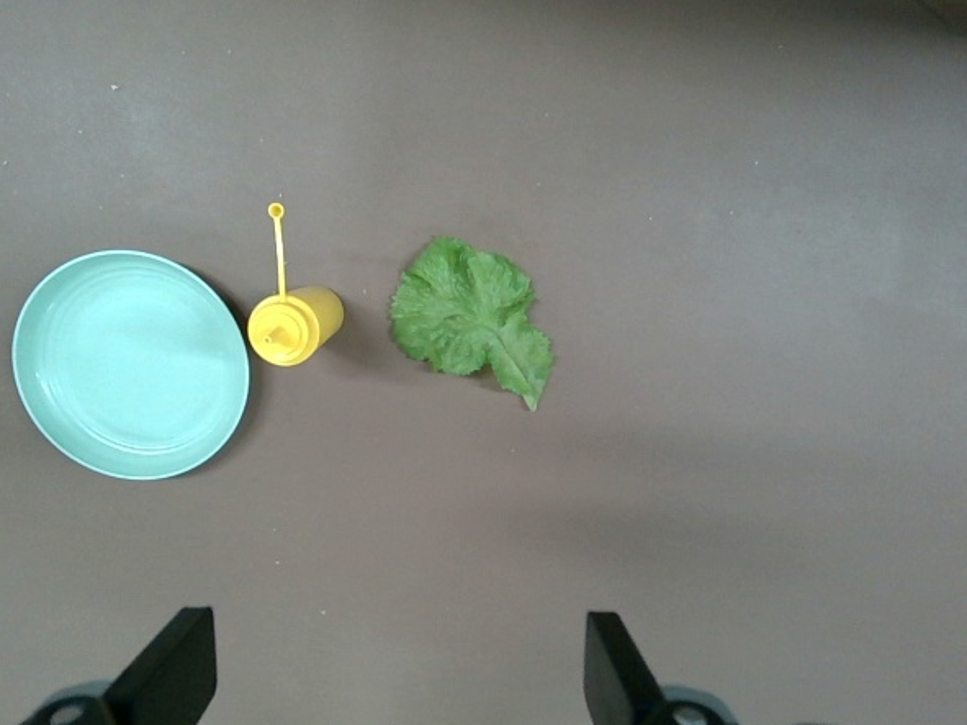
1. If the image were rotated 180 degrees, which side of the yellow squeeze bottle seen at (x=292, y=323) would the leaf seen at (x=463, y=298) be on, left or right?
left
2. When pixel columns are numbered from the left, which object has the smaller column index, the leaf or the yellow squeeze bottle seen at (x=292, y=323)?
the yellow squeeze bottle
